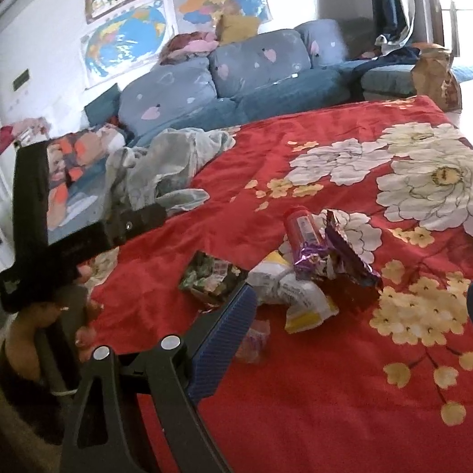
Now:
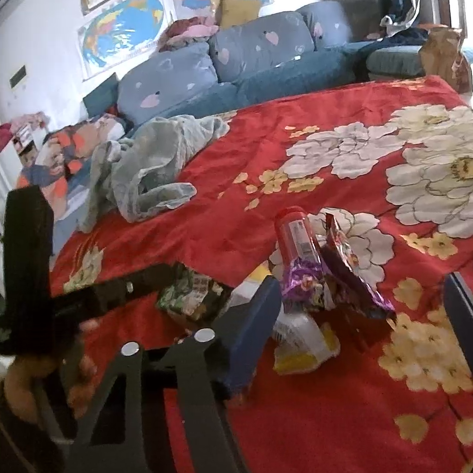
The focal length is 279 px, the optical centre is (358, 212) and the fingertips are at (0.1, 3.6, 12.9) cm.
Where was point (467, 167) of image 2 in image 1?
[445, 175]
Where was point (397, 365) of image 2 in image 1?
[384, 324]
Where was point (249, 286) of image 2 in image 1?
[266, 265]
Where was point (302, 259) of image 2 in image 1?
[309, 243]
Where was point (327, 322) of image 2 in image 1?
[328, 293]
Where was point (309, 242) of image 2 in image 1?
[313, 232]
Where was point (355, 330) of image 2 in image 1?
[350, 299]
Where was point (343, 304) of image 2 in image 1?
[342, 274]
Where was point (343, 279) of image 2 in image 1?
[343, 252]
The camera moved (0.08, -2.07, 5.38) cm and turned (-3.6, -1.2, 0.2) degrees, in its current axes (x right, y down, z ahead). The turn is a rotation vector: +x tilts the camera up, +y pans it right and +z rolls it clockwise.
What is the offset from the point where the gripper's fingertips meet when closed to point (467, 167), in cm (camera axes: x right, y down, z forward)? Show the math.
Match in image 1: (445, 175)
Lens distortion: too large to triangulate
Depth: about 28.2 cm
Right of the camera: about 11.8 cm
Down from the camera: about -4.8 cm
Offset = (right, down, depth) - fingertips = (11.8, -4.8, 28.2) - (0.1, 3.6, 12.9) = (11.7, -8.4, 15.3) cm
Is that point where the fingertips would close? no
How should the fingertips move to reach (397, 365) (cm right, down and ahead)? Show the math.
Match in image 1: (384, 324)
Lens distortion: too large to triangulate
Depth: about 15.1 cm
Right of the camera: about 2.4 cm
Down from the camera: about 9.4 cm
Offset = (right, down, depth) - fingertips = (2.4, 9.4, 15.1) - (0.1, 3.6, 12.9) = (2.3, 5.8, 2.2) cm
Is that point where the fingertips would close? no
